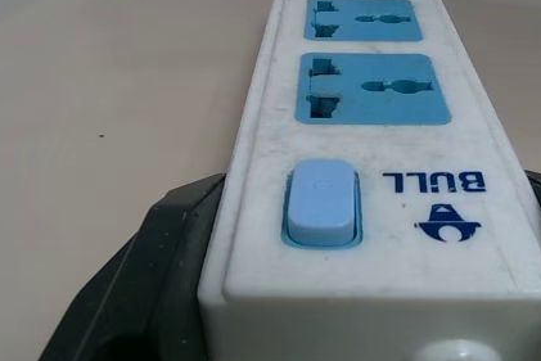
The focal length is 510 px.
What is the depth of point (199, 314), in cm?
7.5
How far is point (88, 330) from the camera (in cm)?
6.1
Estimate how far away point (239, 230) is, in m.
0.080
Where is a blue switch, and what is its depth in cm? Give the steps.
Pixel: (320, 215)
Opposite edges: (288, 203), (357, 203)
Span in pixels = 357 − 288 = 69 px
True span ≈ 1.1 cm
Distance = focal length × true span / span in pixels = 510 × 1.1 / 69 = 8.1 cm
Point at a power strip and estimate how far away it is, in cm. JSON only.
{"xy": [383, 262], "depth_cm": 7.6}
